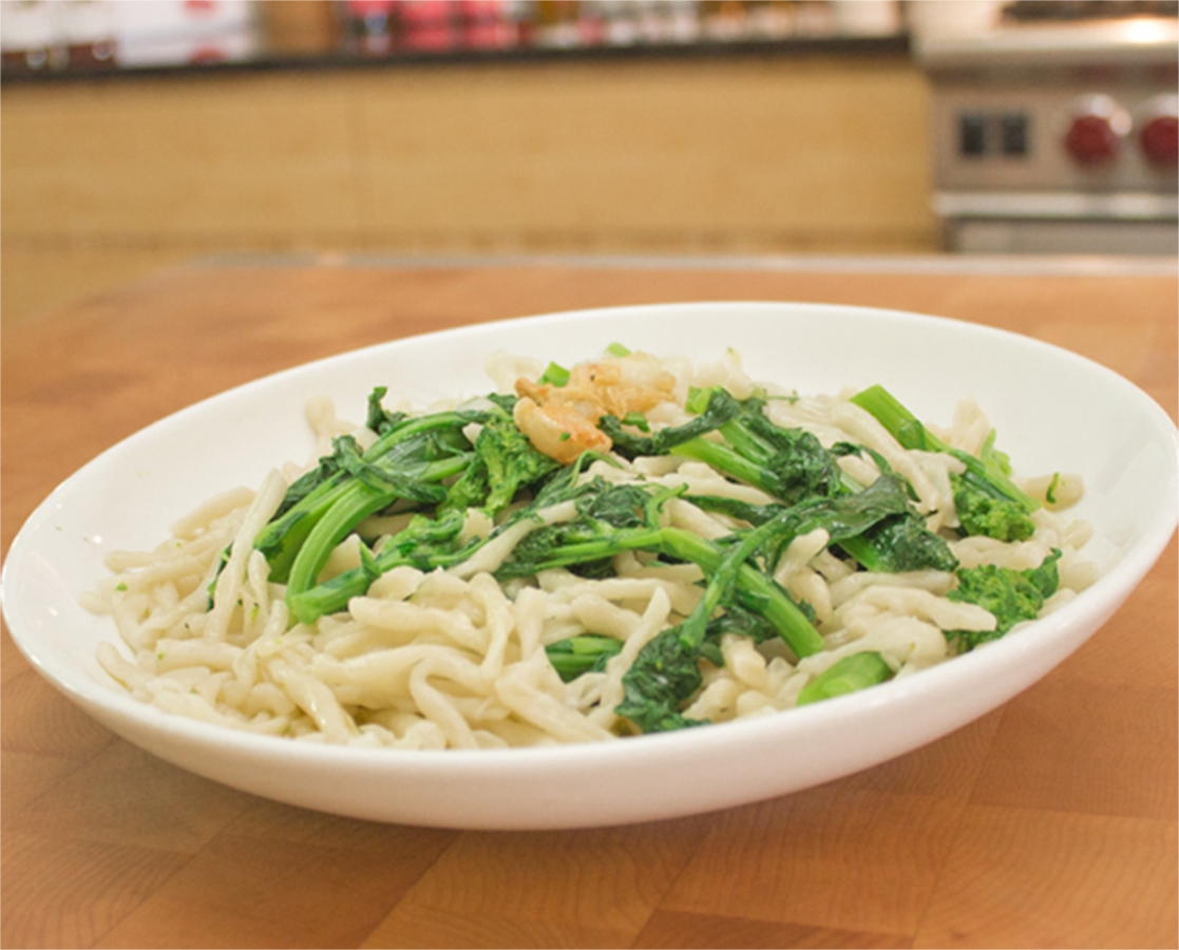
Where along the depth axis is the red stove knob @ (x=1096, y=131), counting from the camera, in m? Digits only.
1.817
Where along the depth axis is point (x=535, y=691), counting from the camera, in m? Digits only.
0.810
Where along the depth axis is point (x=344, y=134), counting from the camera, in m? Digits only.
2.177
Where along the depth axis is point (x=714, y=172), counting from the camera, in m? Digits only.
2.049
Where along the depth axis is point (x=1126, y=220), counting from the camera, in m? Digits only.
1.864
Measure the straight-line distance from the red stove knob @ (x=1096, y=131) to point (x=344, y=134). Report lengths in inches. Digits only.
31.4
